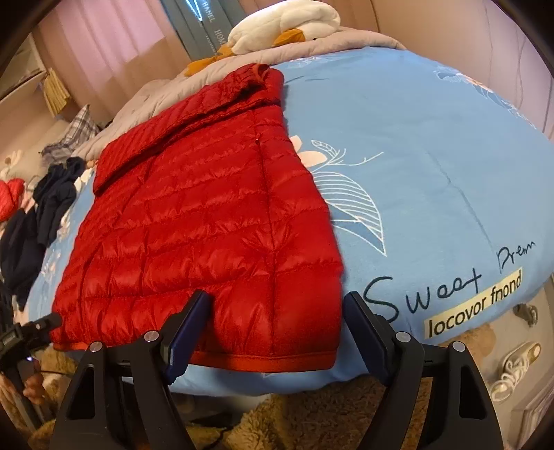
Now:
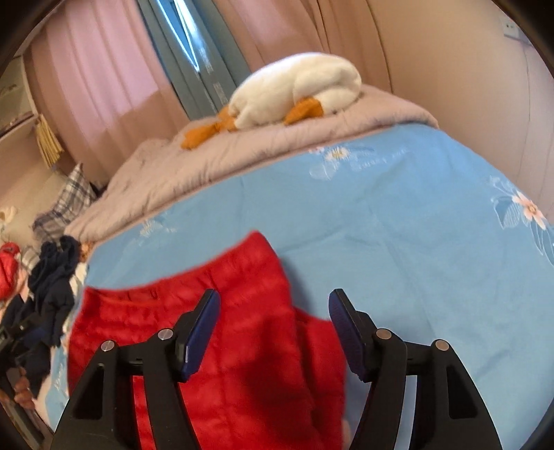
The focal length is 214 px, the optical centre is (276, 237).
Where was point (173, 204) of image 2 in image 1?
hidden
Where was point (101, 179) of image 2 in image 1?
[105, 121]
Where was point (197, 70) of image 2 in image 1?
[200, 19]
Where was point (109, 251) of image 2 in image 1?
hidden
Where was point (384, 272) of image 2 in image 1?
[329, 86]
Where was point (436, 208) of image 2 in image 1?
[379, 69]
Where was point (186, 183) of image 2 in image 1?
[188, 89]
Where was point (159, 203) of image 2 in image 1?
[164, 108]
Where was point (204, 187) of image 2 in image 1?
hidden
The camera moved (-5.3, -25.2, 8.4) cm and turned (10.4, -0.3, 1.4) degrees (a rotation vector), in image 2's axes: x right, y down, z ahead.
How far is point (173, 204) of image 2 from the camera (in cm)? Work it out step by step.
In image 1: hidden, so can't triangulate
Estimated depth ≈ 61.8 cm
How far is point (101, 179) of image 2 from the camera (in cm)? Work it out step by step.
In image 1: (105, 121)
Lens distortion: too large to triangulate
Estimated depth ≈ 118.9 cm
